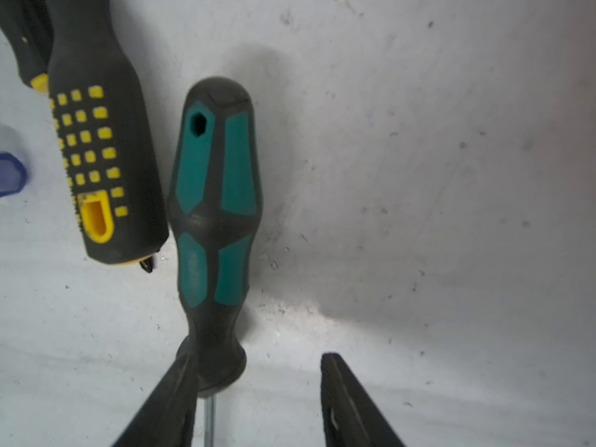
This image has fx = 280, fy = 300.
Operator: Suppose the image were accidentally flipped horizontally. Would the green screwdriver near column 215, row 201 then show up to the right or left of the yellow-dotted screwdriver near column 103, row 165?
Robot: left
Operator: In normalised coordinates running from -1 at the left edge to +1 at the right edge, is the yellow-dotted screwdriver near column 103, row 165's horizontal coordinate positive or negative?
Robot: negative
